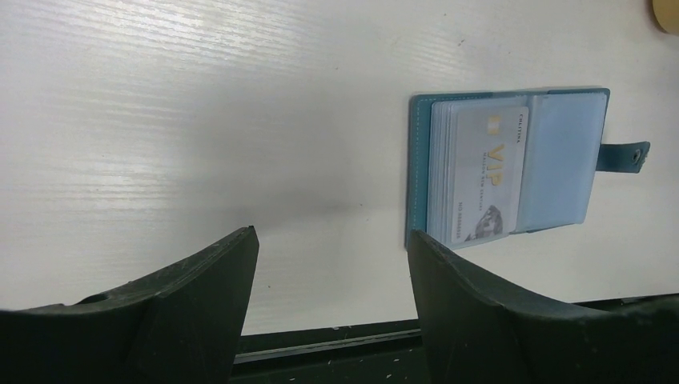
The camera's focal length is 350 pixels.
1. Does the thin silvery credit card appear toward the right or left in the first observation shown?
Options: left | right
right
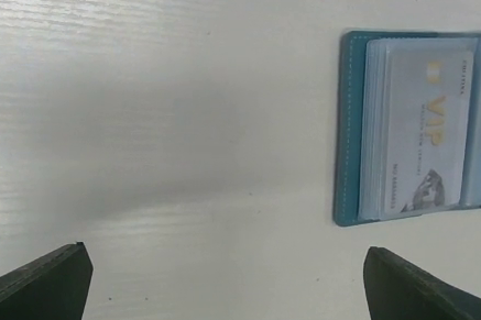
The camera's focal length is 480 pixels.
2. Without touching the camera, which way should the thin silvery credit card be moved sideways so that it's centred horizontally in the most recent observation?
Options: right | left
left
